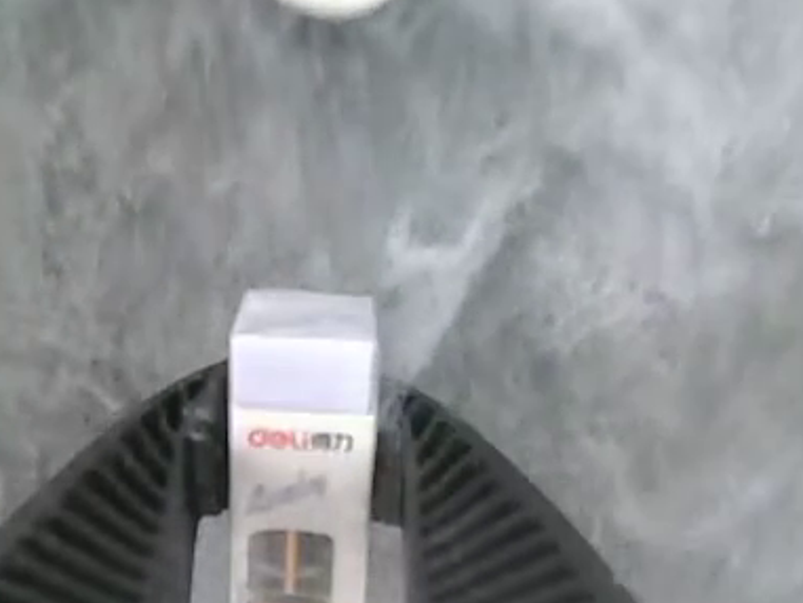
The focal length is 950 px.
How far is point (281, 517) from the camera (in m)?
0.120
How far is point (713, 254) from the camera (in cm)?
17.6
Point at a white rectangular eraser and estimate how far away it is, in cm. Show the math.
Location: (298, 509)
Edge pixels: (231, 520), (370, 521)
Span in pixels = sqrt((370 - 231)^2 + (521 - 520)^2) = 139 px
True span ≈ 1.8 cm
Depth = focal length * true span / span in pixels = 950 * 1.8 / 139 = 12.3 cm
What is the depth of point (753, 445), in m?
0.178
